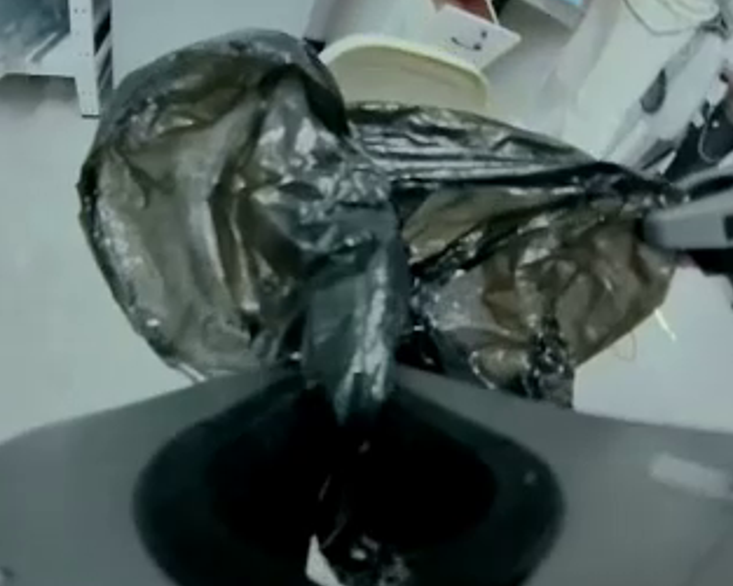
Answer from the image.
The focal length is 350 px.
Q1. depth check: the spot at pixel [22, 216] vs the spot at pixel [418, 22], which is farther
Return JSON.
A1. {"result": "spot at pixel [418, 22]"}

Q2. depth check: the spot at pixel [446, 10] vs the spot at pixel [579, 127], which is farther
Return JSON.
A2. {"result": "spot at pixel [579, 127]"}

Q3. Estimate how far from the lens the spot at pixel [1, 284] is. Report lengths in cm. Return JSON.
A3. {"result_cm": 56.5}

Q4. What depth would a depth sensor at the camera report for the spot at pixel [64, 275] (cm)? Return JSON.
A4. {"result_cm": 63.8}

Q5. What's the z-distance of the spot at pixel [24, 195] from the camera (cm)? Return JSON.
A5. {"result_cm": 62.4}

